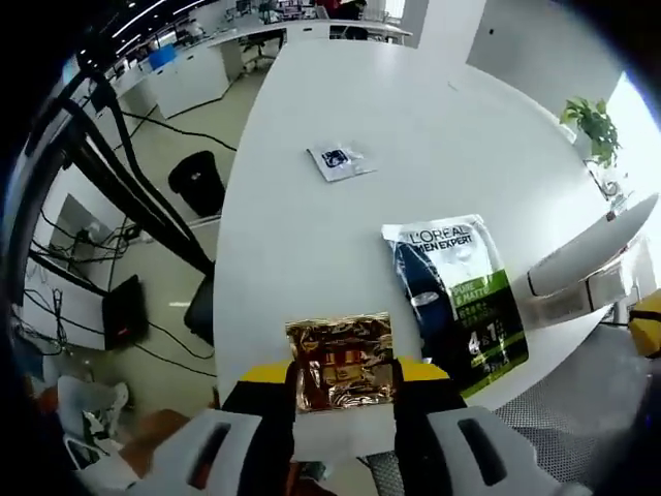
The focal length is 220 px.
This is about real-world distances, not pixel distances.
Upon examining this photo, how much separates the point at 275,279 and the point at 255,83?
2842mm

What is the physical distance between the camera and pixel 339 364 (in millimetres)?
118

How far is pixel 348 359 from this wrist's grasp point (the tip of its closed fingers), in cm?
1.1

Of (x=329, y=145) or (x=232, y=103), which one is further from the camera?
(x=232, y=103)

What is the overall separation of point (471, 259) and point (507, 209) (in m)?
0.11

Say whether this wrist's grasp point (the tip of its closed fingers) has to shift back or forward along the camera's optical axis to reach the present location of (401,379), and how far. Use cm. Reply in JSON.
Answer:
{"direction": "back", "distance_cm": 4.3}

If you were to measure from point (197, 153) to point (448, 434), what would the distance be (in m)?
1.30

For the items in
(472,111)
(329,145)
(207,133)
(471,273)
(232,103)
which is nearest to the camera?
(471,273)

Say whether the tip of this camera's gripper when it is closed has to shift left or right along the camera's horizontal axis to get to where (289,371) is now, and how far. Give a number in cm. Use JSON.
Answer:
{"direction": "left", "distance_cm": 2.2}

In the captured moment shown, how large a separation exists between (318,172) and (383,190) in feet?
0.22

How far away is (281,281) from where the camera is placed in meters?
0.16

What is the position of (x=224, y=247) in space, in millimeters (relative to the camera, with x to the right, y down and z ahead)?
(-102, -13, 173)

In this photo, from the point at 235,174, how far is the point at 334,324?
19.2 centimetres

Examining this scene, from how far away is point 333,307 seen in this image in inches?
6.23

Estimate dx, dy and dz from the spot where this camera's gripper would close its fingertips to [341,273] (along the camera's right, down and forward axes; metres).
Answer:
(0.003, -0.042, 0.044)

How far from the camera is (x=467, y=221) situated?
19.4cm

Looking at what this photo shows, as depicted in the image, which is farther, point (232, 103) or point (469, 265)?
point (232, 103)

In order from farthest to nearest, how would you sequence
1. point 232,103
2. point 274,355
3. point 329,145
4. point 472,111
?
point 232,103 > point 472,111 > point 329,145 > point 274,355

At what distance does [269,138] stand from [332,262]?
0.600ft

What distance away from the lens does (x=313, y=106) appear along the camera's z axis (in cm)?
26.3

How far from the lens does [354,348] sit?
0.12 meters

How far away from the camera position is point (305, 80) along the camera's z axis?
312 millimetres

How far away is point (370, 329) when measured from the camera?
123 mm

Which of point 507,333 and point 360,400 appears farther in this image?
point 507,333

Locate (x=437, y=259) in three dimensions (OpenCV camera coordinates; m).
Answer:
(0.082, -0.002, 0.172)

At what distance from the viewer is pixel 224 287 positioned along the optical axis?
0.16m

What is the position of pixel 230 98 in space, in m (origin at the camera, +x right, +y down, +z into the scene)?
(-1.181, -1.748, 1.625)
